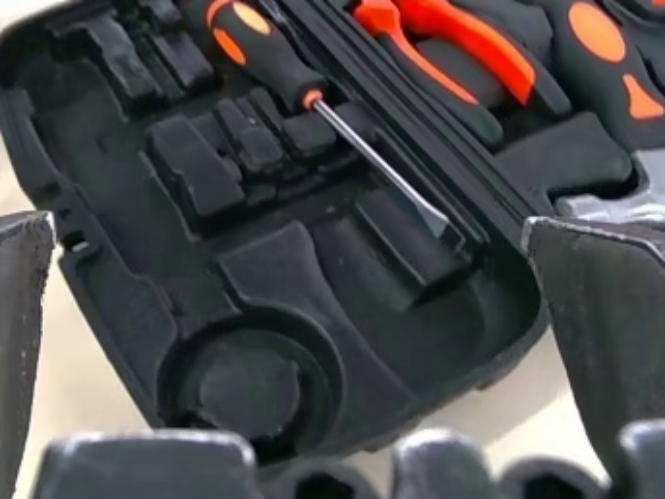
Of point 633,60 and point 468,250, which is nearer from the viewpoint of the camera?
point 468,250

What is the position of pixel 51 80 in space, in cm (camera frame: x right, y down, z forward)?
(-12.9, -7.8, 34.0)

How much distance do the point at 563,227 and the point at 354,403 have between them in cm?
15.6

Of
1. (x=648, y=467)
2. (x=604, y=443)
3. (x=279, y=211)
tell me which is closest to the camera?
(x=648, y=467)

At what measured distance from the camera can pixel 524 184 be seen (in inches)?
11.50

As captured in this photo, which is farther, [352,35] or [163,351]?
[352,35]

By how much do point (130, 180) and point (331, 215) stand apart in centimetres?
8.4

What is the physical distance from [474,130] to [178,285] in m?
0.128

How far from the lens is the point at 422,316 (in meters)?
0.271

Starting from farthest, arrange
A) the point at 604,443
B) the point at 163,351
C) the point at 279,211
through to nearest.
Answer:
the point at 279,211 → the point at 163,351 → the point at 604,443

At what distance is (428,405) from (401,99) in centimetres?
13.2

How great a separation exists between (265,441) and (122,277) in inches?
2.94

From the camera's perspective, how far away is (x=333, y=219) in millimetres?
289

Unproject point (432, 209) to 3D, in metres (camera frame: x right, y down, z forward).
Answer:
(0.035, -0.015, 0.285)

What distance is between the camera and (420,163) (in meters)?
0.298

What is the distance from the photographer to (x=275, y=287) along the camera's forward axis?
0.264 m

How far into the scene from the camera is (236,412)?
0.245 metres

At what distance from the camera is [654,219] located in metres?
0.289

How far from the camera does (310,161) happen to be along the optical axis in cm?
29.9

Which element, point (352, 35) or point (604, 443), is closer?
point (604, 443)

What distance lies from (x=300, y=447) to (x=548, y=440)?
8.3 centimetres

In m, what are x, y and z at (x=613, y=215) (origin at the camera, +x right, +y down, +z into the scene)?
(0.099, -0.012, 0.288)

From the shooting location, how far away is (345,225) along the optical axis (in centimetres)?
28.8
